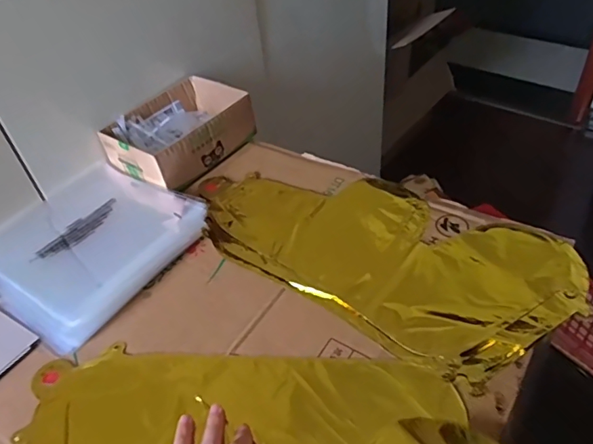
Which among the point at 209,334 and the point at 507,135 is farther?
the point at 507,135

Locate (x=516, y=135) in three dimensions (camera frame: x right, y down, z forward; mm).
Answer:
(860, -339, 1948)

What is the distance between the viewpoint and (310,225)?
1.983 feet

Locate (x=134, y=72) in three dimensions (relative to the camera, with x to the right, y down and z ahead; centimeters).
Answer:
(-25.6, -23.7, 78.2)

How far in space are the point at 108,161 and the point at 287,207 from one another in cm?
27.9

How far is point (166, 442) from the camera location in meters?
0.436

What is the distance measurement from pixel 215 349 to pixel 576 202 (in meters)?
1.859

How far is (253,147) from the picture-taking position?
0.732 meters

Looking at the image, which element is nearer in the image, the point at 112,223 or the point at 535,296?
the point at 535,296

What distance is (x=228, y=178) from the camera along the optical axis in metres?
0.690

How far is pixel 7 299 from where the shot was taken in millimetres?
556

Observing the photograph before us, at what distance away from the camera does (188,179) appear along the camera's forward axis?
67.6 cm

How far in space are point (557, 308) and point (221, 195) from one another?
0.415 m

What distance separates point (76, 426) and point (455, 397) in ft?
1.125

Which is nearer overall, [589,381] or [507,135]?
[589,381]

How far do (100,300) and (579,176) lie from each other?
1897 millimetres

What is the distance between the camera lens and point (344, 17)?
2390 mm

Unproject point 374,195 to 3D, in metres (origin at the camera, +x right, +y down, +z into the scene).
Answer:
(0.101, -0.035, 0.644)

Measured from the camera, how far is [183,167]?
2.188ft

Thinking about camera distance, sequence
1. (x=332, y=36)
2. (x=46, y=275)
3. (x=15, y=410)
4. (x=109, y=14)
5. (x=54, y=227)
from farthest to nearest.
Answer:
(x=332, y=36)
(x=109, y=14)
(x=54, y=227)
(x=46, y=275)
(x=15, y=410)

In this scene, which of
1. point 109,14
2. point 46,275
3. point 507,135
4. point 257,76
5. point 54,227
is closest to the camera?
point 46,275

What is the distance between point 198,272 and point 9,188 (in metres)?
0.290

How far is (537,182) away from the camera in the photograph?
1.950 meters
